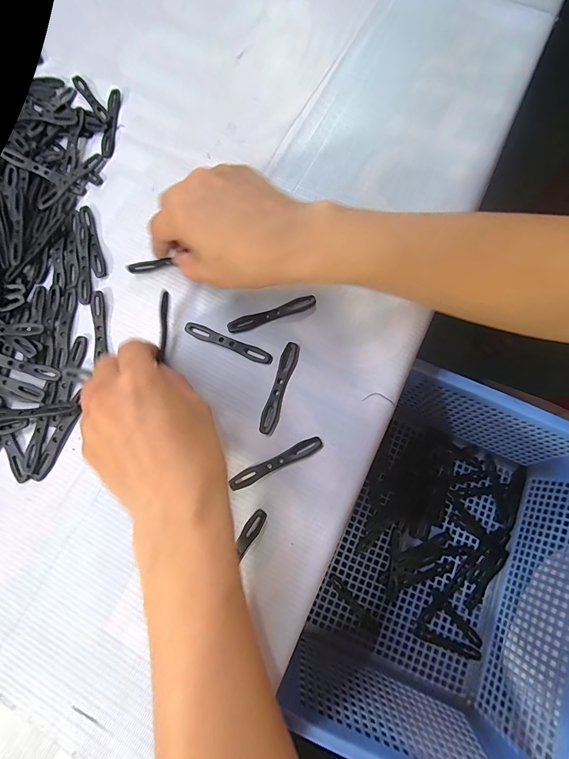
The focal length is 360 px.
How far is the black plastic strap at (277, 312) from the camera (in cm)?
27.5
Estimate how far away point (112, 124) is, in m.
0.318
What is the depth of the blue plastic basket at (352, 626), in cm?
34.0
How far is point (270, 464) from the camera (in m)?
0.249
